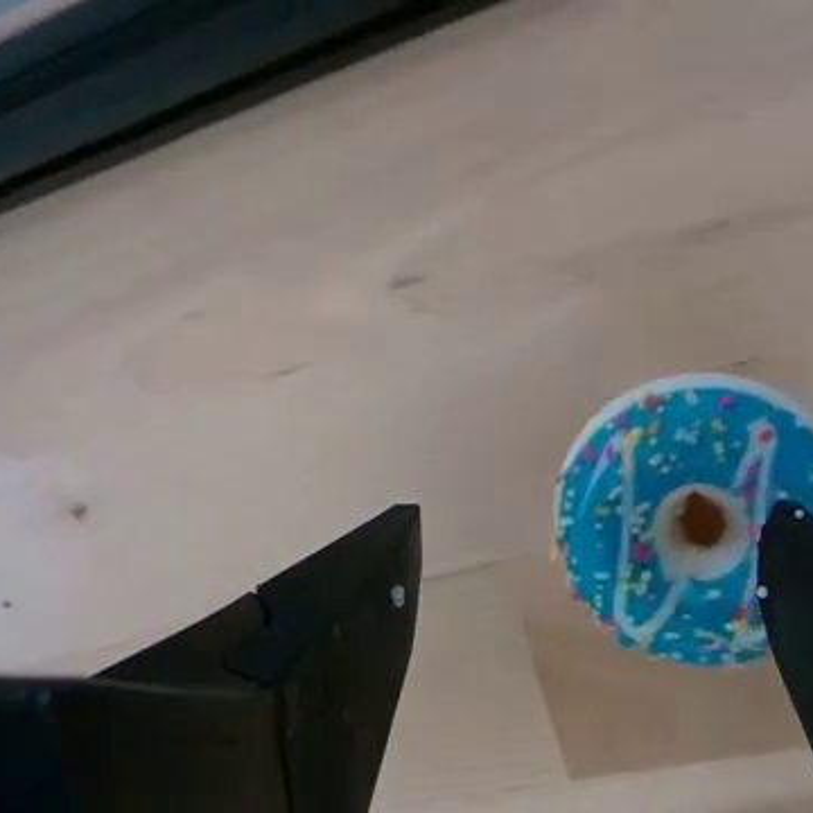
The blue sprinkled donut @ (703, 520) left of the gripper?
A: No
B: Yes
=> A
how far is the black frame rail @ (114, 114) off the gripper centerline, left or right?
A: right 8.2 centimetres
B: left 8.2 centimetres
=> B
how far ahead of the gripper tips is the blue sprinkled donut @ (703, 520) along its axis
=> 0.5 centimetres
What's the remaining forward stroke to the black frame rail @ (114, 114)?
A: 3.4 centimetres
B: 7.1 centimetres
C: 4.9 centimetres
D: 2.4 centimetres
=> C
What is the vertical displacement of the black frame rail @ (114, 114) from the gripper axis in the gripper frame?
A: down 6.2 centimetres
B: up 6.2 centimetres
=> B
